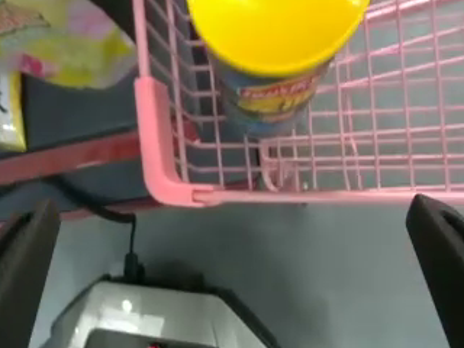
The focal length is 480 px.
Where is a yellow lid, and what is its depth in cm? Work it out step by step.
Pixel: (277, 15)
Endpoints: (195, 21), (358, 21)
Apparent span = 358 - 195 = 163 px
Physical span: about 6.0 cm
Depth = focal length * physical span / apparent span = 480 * 6.0 / 163 = 17.7 cm
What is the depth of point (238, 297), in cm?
105.1
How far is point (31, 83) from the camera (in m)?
0.559
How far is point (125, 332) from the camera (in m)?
0.914
